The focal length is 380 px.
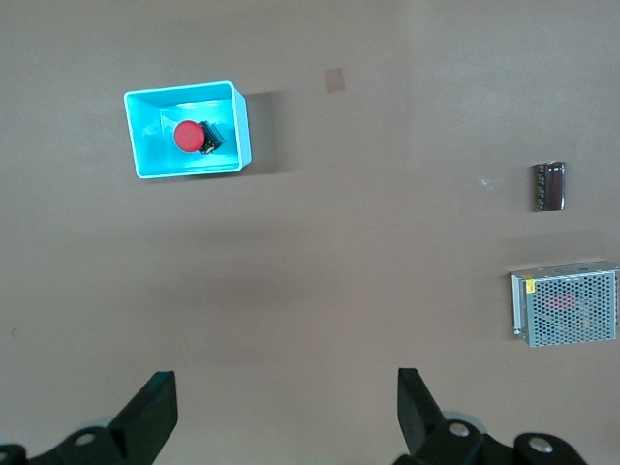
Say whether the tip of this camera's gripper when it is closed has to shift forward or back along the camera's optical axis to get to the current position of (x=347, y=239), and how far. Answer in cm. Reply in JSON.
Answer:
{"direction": "forward", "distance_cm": 38.1}

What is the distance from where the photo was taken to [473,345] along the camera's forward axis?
0.559 meters

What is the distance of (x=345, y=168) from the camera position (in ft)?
1.717

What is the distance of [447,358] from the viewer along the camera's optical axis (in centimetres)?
56.8

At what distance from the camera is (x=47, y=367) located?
0.655 meters

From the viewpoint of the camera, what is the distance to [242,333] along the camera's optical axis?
23.50 inches

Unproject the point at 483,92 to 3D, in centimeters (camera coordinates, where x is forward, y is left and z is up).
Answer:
(48.2, -22.1, 18.6)

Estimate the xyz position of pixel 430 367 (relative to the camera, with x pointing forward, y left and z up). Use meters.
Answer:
(0.574, -0.180, -0.201)

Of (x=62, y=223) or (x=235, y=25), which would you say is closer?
(x=235, y=25)

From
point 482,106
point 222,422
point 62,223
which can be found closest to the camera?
point 482,106

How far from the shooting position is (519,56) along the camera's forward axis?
18.44 inches

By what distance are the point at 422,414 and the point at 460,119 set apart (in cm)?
46.0

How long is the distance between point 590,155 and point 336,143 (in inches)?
13.04

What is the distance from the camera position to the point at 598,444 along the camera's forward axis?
0.570 m

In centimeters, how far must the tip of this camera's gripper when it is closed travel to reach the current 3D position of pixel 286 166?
40.3

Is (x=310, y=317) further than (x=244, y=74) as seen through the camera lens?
Yes

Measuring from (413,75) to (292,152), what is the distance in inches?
7.45

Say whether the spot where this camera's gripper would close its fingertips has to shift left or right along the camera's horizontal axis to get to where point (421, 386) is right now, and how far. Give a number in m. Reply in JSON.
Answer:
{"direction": "right", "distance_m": 0.049}

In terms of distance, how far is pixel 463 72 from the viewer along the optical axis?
1.573 ft

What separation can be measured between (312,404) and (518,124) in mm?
515

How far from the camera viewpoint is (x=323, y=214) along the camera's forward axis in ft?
1.776

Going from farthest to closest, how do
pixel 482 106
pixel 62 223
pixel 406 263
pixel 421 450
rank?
pixel 62 223
pixel 406 263
pixel 482 106
pixel 421 450

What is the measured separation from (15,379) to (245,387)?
424mm

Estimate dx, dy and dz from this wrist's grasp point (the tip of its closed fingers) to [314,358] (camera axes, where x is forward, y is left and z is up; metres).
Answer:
(0.428, -0.012, -0.131)

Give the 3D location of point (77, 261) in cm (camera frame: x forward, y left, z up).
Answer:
(60.2, 38.1, -3.9)

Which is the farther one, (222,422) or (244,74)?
(222,422)

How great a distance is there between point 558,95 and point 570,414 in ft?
1.525
